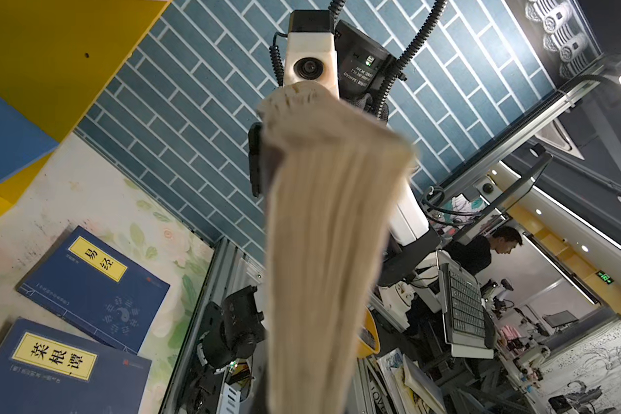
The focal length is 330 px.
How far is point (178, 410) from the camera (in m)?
0.510
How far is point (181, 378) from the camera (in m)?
0.546
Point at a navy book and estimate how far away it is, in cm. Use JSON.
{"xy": [85, 282], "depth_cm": 51.9}
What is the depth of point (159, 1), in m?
0.407
